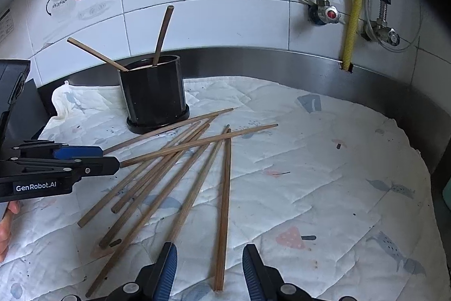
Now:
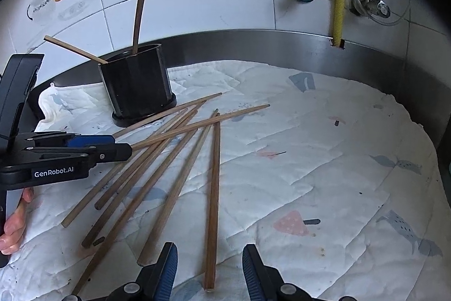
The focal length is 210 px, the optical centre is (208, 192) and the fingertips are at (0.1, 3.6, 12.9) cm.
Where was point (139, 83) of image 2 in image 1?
[156, 94]
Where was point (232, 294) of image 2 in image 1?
[237, 296]
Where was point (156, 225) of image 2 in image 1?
[172, 232]
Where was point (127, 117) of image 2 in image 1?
[142, 125]
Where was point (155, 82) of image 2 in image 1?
[171, 93]
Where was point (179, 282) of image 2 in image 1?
[190, 284]
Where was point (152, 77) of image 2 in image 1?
[169, 88]
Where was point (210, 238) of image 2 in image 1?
[219, 246]
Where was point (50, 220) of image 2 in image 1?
[65, 218]
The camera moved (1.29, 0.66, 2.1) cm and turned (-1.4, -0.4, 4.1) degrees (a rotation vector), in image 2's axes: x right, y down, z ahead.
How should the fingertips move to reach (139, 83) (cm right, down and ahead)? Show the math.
Same point in image 1: (156, 94)
Lens distortion: too large to triangulate
Depth ≈ 25.7 cm
Right of the camera ≈ -9.8 cm
Down from the camera ≈ -15.4 cm
From the fingertips = (right, down, depth) - fingertips = (-9.8, -15.4, 25.7) - (0.1, 3.6, 12.9) = (-9.9, -19.0, 12.8) cm
If I closed now, would that point be between the fingertips? no
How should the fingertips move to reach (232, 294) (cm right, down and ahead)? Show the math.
Same point in image 1: (237, 296)
Lens distortion: too large to triangulate
Depth ≈ 12.4 cm
Right of the camera ≈ 1.5 cm
Down from the camera ≈ 6.6 cm
From the fingertips = (right, down, depth) - fingertips = (1.5, 6.6, 12.4) - (0.1, 3.6, 12.9) = (1.4, 3.0, -0.5) cm
If I closed now, would that point be between the fingertips? no
